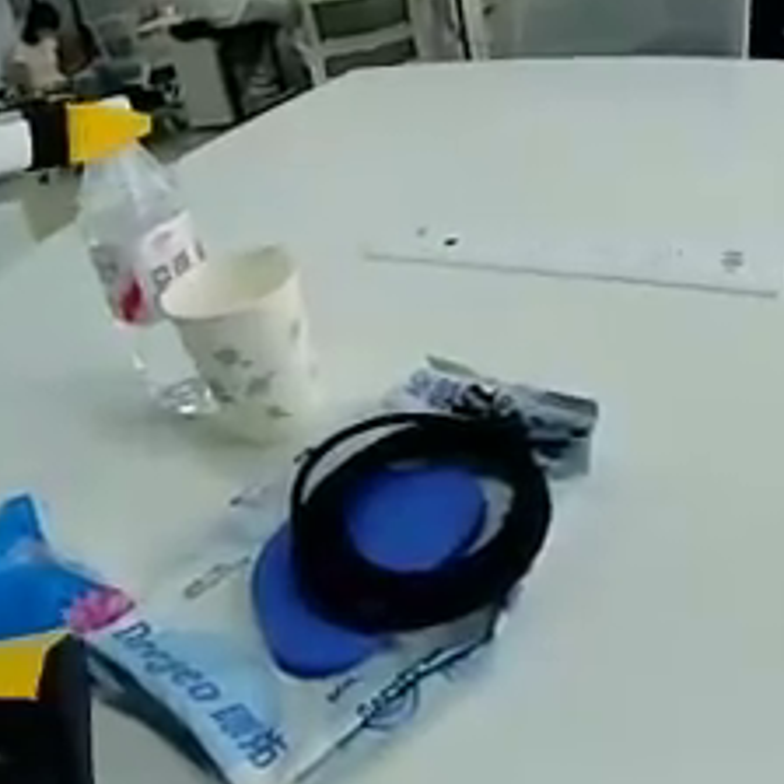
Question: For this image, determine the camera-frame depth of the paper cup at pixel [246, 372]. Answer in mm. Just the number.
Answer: 342

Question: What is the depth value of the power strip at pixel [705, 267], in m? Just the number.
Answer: 0.453

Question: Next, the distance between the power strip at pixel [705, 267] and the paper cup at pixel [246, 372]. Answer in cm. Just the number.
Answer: 28.4

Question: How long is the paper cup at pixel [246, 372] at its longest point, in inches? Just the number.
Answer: 4.0

